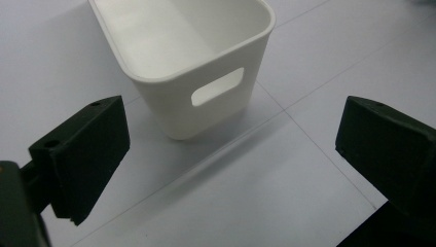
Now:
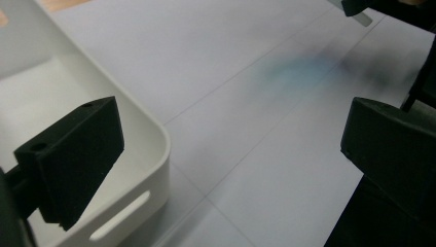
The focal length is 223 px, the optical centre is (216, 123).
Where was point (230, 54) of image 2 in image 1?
out of view
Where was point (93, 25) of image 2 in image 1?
out of view
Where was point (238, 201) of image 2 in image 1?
[317, 119]
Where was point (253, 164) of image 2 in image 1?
[338, 88]
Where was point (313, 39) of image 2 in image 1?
out of view
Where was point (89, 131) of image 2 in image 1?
on the gripper
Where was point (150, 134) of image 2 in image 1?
[246, 23]
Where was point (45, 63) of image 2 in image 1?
out of view
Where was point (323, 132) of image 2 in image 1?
[431, 68]
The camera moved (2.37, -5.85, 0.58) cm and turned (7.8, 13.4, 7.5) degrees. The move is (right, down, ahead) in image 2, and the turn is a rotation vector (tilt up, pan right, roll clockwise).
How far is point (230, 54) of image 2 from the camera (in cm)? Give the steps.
Same point in image 1: out of view, so can't triangulate
Depth by eye ≈ 34.9 cm
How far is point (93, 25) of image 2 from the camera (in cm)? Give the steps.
Same point in image 1: out of view, so can't triangulate
Depth by eye ≈ 35.7 cm
